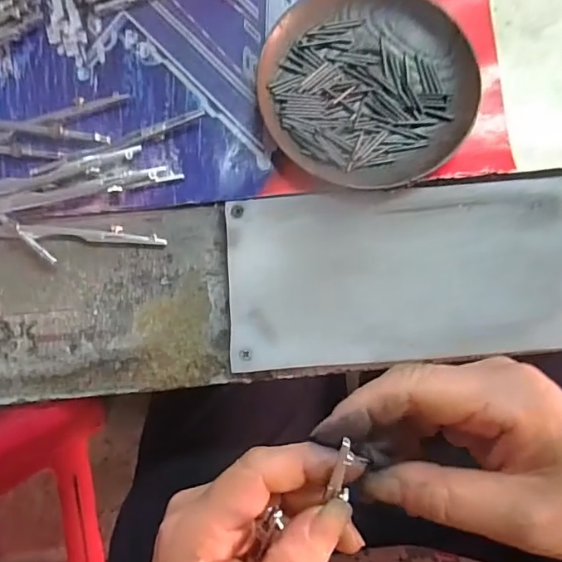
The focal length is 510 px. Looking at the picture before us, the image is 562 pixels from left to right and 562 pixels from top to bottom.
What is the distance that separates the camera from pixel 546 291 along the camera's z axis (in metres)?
0.281

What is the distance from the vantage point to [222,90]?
11.88 inches

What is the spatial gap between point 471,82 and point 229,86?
0.438ft

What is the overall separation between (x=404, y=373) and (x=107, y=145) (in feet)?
0.679

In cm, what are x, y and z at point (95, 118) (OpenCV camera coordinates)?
(-10.9, -9.5, 29.7)

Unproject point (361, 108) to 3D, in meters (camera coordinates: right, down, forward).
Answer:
(0.044, -0.097, 0.299)

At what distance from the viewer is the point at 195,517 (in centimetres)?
18.9

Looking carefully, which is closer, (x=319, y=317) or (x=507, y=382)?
(x=507, y=382)

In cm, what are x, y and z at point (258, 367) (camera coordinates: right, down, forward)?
(-1.3, 4.7, 27.2)

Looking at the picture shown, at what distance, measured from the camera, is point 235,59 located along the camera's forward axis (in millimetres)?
306

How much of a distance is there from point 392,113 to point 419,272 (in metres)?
0.091

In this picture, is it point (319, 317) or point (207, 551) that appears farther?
point (319, 317)

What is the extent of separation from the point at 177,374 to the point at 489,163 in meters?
0.209

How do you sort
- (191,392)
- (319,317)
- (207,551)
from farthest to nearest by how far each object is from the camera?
(191,392) > (319,317) > (207,551)

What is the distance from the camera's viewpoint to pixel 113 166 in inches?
11.41

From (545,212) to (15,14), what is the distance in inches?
12.49

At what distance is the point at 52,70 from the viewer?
11.87 inches

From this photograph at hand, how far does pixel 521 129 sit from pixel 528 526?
8.42 inches

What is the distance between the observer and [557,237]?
28.4cm

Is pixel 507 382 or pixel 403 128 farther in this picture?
pixel 403 128

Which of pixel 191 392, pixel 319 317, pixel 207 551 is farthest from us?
pixel 191 392

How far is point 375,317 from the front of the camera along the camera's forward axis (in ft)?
0.899

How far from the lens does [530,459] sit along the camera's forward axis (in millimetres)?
187
